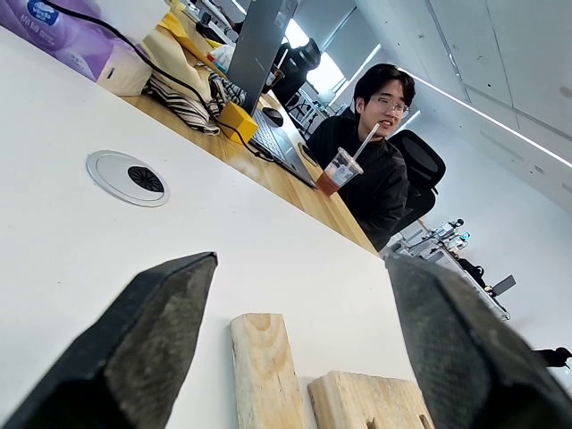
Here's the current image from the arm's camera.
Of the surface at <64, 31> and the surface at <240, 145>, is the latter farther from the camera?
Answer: Yes.
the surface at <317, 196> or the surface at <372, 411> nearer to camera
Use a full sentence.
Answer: From the camera's viewpoint, the closer of the surface at <317, 196> and the surface at <372, 411> is the surface at <372, 411>.
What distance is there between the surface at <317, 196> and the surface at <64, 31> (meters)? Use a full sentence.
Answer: distance from the surface at <317, 196> to the surface at <64, 31> is roughly 0.558 metres
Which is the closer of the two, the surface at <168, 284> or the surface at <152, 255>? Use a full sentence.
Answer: Looking at the surface at <168, 284> and the surface at <152, 255>, what sits nearer the lens is the surface at <168, 284>.
